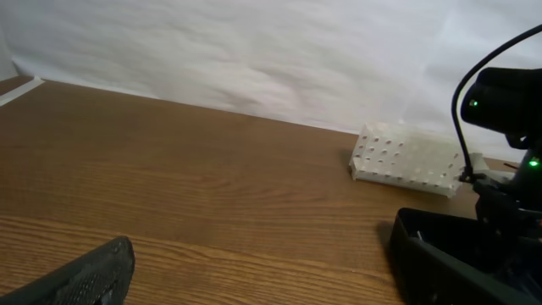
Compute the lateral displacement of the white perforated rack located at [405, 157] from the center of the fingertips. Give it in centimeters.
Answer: 21.3 centimeters right
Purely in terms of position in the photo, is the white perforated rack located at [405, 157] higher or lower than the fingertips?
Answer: higher
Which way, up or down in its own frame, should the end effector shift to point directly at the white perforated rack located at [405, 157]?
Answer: down
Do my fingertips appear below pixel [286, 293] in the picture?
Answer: no
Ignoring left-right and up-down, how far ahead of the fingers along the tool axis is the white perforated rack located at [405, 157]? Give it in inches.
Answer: 13.9 inches
